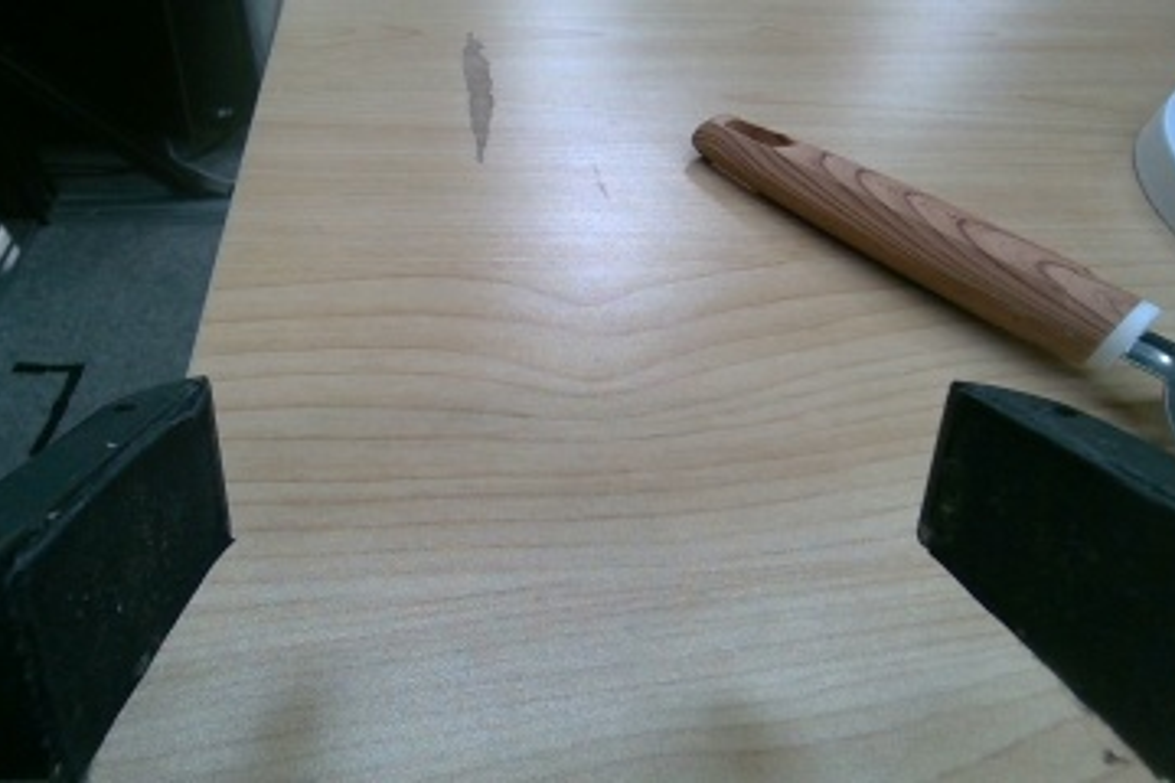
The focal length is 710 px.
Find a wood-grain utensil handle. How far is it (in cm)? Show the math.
Location: (1000, 275)
Edge pixels: (702, 127), (1131, 342)
Apparent size = √((1131 - 702)² + (342 - 127)²) = 480 px
True size ≈ 12.0 cm
Depth = focal length × true size / apparent size = 710 × 12.0 / 480 = 17.8 cm
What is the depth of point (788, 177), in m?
0.20
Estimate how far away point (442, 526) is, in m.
0.13
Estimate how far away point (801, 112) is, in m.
0.25
